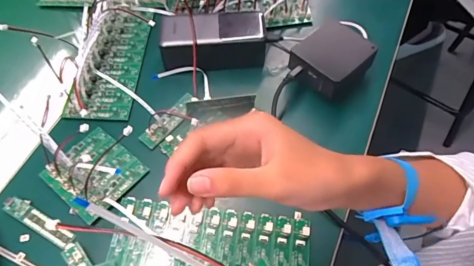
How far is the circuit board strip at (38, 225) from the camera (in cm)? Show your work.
Endpoints: (6, 199), (73, 243)
Actual size: about 8.2 cm
Apparent size = sqrt((73 - 6)^2 + (243 - 199)^2) = 80 px
Focal length: about 380 px
Distance = focal length * actual size / apparent size = 380 * 8.2 / 80 = 38.9 cm
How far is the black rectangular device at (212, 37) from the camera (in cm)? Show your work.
Endpoints: (159, 44), (264, 38)
Actual size: about 13.4 cm
Apparent size = sqrt((264 - 159)^2 + (44 - 38)^2) = 105 px
Distance = focal length * actual size / apparent size = 380 * 13.4 / 105 = 48.5 cm
